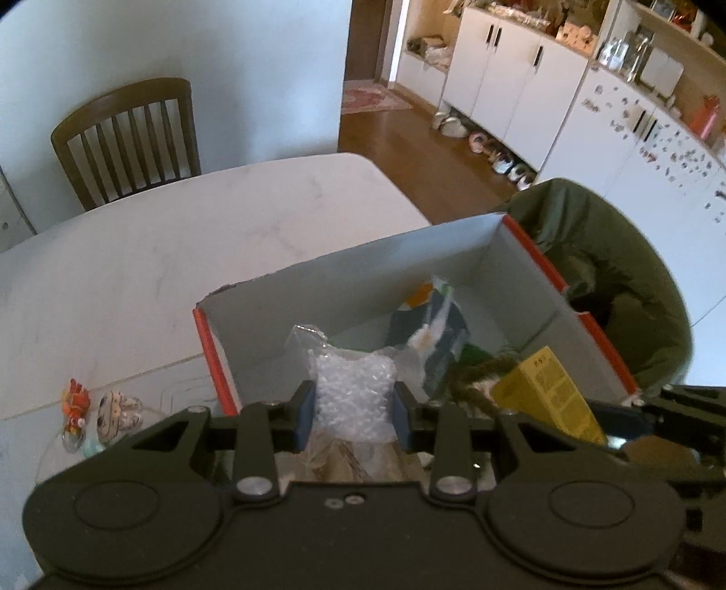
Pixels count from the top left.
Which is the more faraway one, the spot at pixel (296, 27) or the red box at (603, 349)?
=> The spot at pixel (296, 27) is the farther one.
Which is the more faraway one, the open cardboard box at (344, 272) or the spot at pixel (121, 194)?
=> The spot at pixel (121, 194) is the farther one.
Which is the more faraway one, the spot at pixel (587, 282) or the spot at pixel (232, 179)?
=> The spot at pixel (587, 282) is the farther one.
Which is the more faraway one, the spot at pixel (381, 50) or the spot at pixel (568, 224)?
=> The spot at pixel (381, 50) is the farther one.
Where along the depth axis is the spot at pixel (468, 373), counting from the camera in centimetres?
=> That's 26.1 cm.
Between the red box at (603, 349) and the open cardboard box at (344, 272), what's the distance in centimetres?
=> Straight line: 21.8 cm.
